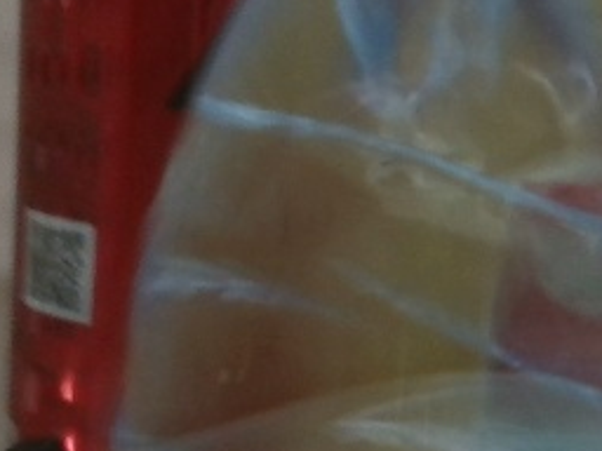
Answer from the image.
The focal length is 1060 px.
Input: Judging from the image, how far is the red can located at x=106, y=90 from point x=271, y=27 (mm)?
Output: 34
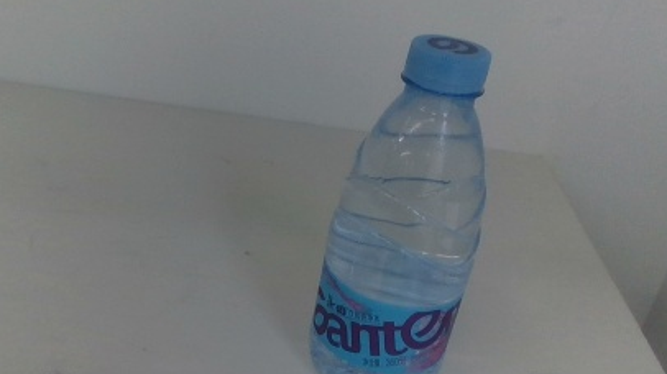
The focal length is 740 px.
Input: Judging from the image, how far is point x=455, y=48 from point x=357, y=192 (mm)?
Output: 70
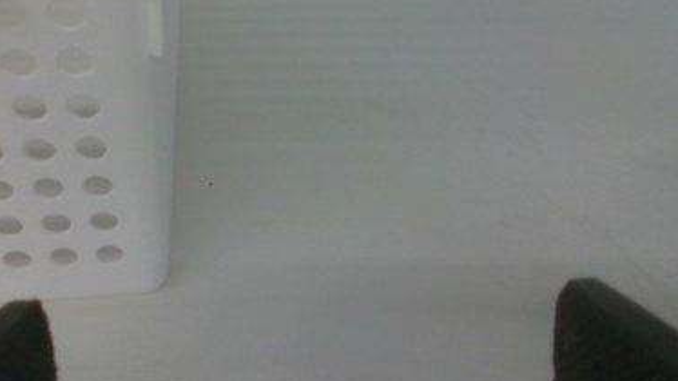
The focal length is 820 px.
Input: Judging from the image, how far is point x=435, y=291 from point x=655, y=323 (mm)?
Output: 202
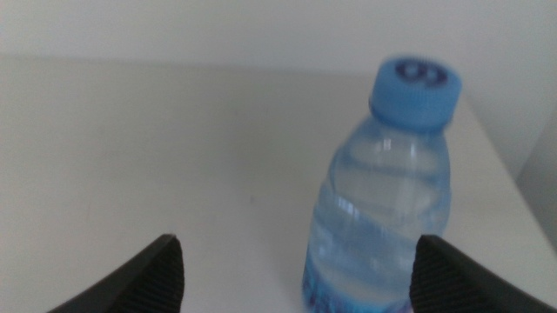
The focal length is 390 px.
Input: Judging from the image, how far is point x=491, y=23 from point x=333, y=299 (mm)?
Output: 394
